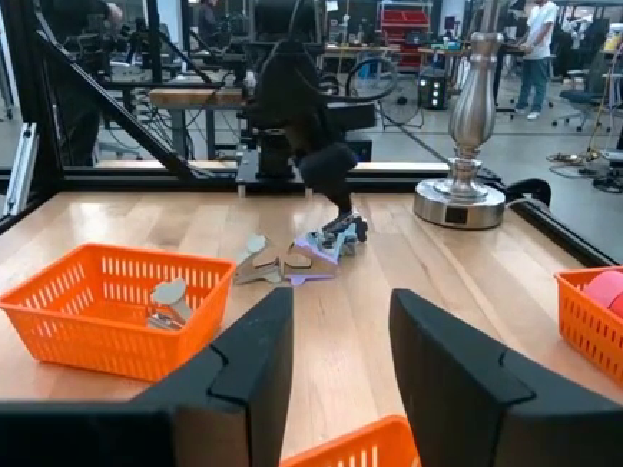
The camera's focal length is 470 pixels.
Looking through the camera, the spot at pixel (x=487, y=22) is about 59 centimetres away.
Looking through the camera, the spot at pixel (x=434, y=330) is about 8 centimetres away.
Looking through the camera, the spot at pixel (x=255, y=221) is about 64 centimetres away.
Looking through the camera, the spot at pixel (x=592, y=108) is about 450 centimetres away.
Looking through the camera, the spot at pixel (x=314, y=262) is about 50 centimetres away.
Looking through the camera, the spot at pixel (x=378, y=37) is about 393 centimetres away.
